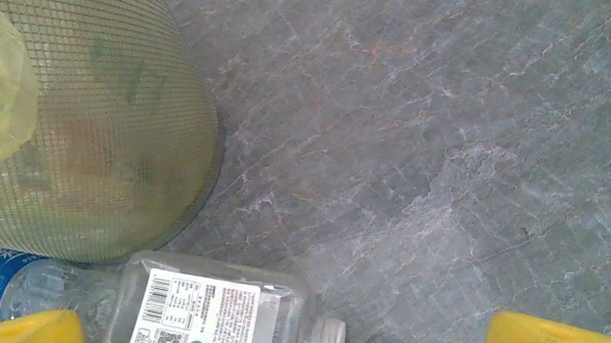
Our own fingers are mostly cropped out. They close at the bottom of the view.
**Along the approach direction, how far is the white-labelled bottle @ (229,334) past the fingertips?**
Roughly 0.125 m ahead of the tips.

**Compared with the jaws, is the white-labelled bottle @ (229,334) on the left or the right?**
The answer is left.

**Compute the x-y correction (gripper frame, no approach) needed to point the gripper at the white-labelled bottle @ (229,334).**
It's 0.036 m to the left and 0.136 m down.

